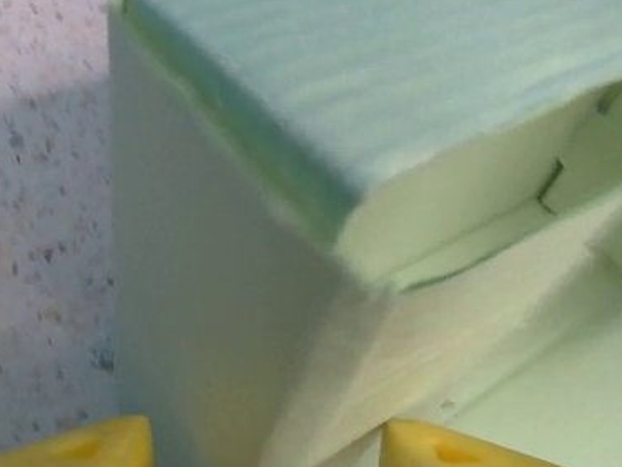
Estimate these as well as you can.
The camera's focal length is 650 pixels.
Q: Which one's nearer, the spot at pixel column 39, row 83 or the spot at pixel column 195, row 270?
Options: the spot at pixel column 39, row 83 | the spot at pixel column 195, row 270
A: the spot at pixel column 195, row 270
Q: Let me know the depth of the pale green paper box @ column 210, row 299.
Options: 0.9 inches | 2.9 inches | 0.5 inches | 1.6 inches
A: 2.9 inches
Q: How far back from the lens is the spot at pixel column 188, row 401?
Options: 5.3 inches | 3.7 inches
A: 3.7 inches
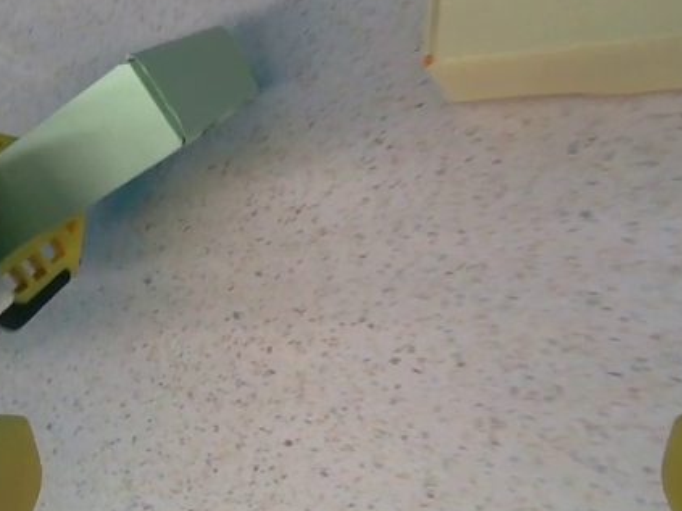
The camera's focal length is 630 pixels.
Q: Which one's nearer, the spot at pixel column 602, row 141 or the spot at pixel column 376, row 170?
Options: the spot at pixel column 602, row 141 | the spot at pixel column 376, row 170
A: the spot at pixel column 602, row 141
Q: Let me know the depth of the green paper box @ column 136, row 128.
Options: 14.8 inches | 4.9 inches | 7.1 inches | 10.2 inches
A: 10.2 inches
Q: How far back from the lens is the spot at pixel column 676, row 199?
Options: 19.1 inches | 10.3 inches
A: 10.3 inches
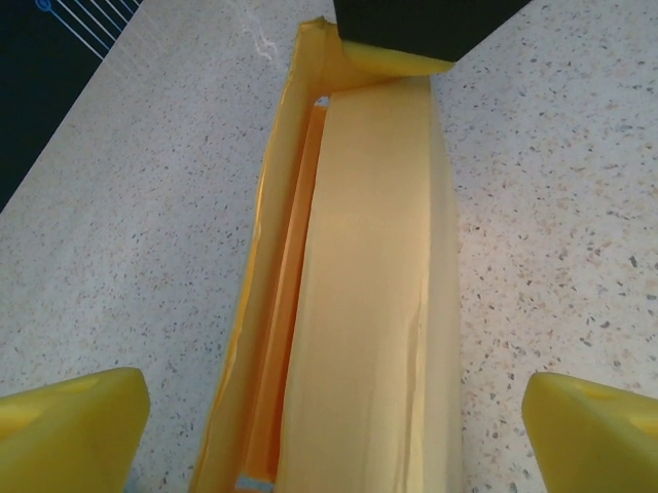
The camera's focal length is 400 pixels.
Q: Which one's nearer, the spot at pixel column 25, row 395 or the spot at pixel column 340, row 134?
Options: the spot at pixel column 25, row 395 | the spot at pixel column 340, row 134
A: the spot at pixel column 25, row 395
Q: Let me know the depth of the box @ column 370, row 288.
Options: 2.0 inches | 6.6 inches | 3.0 inches | 4.5 inches
A: 4.5 inches
Q: How far back from the lens is the spot at pixel column 624, row 425?
Options: 2.6 inches | 4.9 inches
A: 2.6 inches
